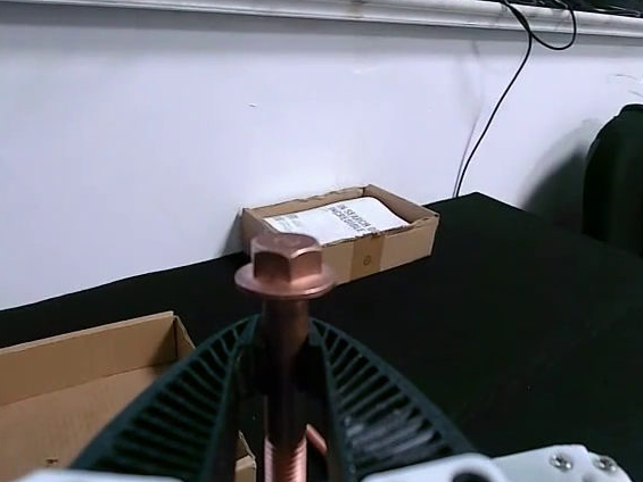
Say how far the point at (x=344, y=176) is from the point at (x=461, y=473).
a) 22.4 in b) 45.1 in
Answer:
a)
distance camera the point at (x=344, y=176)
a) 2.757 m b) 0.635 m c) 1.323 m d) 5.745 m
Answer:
b)
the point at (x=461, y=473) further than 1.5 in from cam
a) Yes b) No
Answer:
a)
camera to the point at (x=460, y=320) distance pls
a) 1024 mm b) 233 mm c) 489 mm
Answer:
c)
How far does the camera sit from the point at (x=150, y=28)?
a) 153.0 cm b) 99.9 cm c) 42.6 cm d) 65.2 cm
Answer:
c)
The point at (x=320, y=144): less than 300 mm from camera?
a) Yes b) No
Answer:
b)
